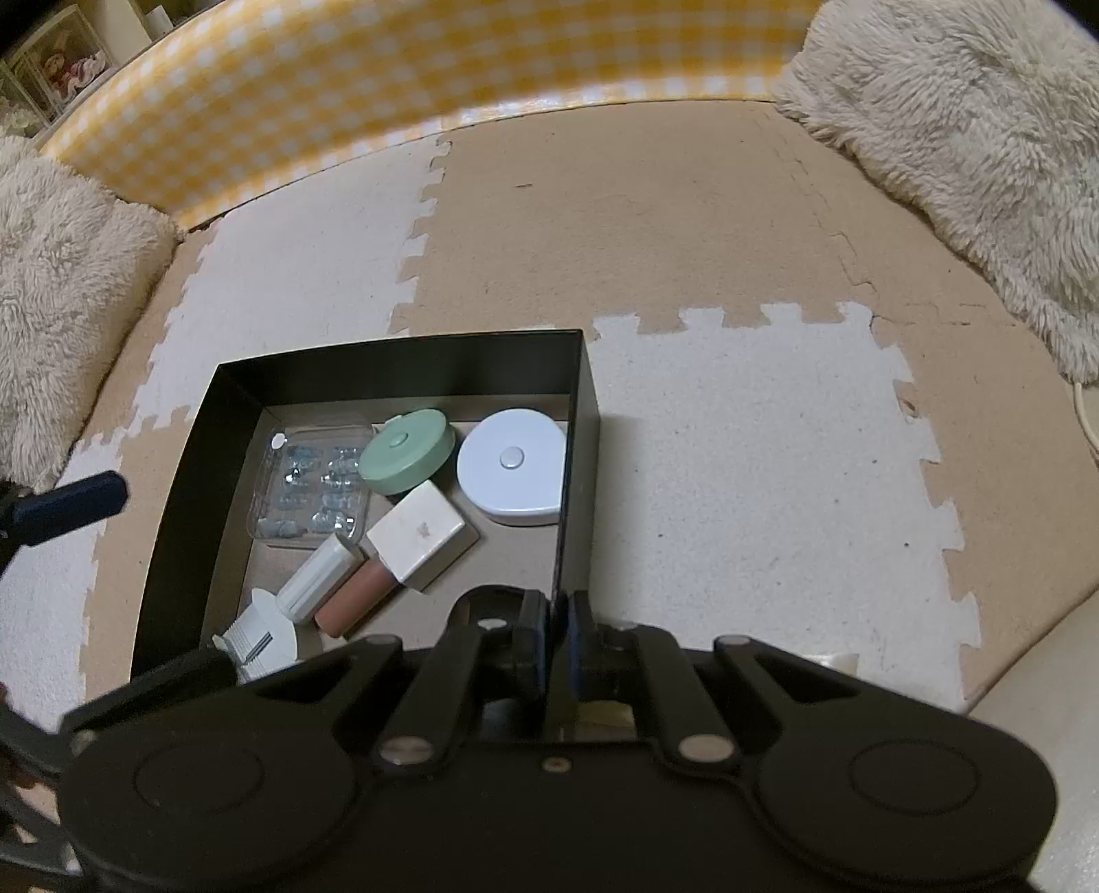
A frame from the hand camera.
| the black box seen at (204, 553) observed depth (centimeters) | 21.7 |
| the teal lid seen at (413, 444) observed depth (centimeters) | 22.8 |
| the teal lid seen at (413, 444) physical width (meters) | 0.048 |
